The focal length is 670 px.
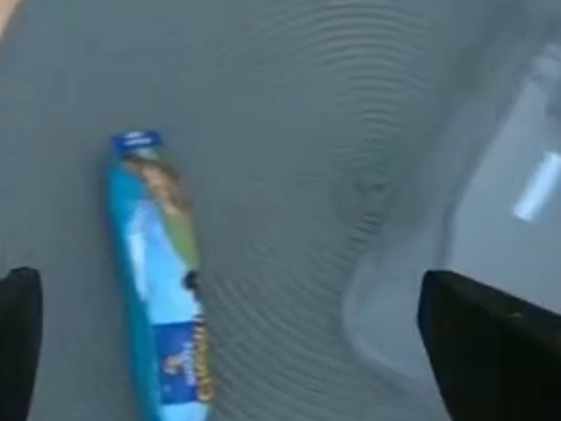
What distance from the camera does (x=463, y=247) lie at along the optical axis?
1.064 ft

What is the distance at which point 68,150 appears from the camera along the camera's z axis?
28.1 centimetres

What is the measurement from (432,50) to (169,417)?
21.4cm

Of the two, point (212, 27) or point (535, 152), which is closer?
point (212, 27)

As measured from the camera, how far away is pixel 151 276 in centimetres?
25.2

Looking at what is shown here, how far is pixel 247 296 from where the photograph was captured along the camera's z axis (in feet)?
0.959

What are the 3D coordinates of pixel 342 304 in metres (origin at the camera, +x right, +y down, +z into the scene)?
(0.025, 0.042, 0.303)

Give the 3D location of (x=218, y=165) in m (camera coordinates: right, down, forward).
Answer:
(-0.029, -0.020, 0.298)

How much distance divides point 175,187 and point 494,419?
193 mm

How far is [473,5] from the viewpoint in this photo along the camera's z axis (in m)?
0.349

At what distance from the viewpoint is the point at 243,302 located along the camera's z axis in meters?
0.291

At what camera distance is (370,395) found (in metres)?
0.300

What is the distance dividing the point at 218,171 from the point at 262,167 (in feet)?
0.066

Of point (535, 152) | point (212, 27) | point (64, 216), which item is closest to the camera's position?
point (64, 216)

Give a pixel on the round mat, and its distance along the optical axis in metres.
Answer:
(372,118), 0.323 metres

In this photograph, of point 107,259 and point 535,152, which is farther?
point 535,152

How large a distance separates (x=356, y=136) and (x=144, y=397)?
0.152 m

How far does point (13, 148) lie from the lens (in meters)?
0.274
